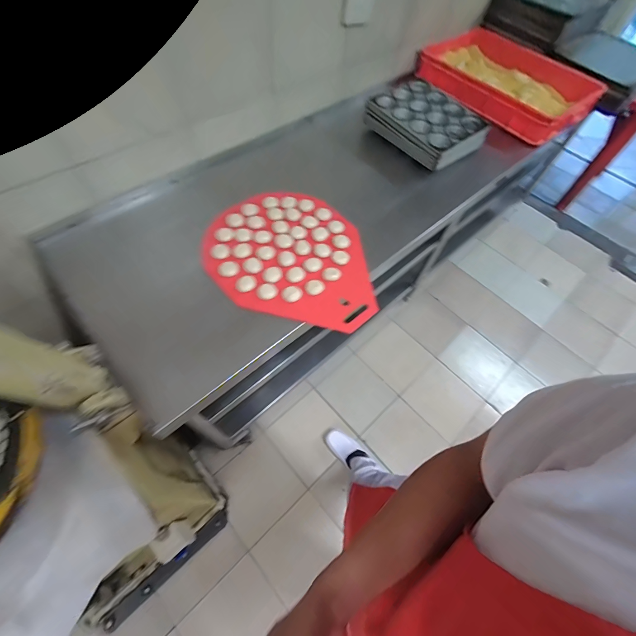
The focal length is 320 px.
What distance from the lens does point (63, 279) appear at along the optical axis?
0.859 meters

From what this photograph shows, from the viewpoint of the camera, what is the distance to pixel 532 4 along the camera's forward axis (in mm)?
1317

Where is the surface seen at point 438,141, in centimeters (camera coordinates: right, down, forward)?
(37.5, -54.9, 98.8)

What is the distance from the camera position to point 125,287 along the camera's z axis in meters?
0.790

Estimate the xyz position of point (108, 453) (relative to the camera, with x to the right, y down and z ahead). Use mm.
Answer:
(-415, 269, 631)

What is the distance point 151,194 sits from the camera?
93.1cm

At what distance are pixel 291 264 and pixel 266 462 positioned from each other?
90.4 cm

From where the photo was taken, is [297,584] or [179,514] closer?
[179,514]

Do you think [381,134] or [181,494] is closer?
[181,494]

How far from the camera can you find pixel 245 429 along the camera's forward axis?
4.371 ft

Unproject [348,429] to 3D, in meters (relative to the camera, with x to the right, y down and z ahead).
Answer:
(0.137, 0.491, 1.405)

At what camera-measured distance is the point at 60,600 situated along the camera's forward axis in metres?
0.555

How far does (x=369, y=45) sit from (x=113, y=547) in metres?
1.634

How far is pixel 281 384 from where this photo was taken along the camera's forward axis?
1.306 metres

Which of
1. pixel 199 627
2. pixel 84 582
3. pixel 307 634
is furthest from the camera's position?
pixel 199 627

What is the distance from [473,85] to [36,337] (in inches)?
63.63

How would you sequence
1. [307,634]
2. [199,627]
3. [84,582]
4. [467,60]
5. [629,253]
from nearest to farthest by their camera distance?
[307,634] < [84,582] < [199,627] < [467,60] < [629,253]

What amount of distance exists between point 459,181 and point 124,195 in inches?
51.55

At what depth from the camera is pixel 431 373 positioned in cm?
155.9

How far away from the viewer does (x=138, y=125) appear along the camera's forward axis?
2.759 feet

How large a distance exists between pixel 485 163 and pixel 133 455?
1529mm

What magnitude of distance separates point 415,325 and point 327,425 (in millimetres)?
720

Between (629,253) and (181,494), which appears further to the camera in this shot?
(629,253)
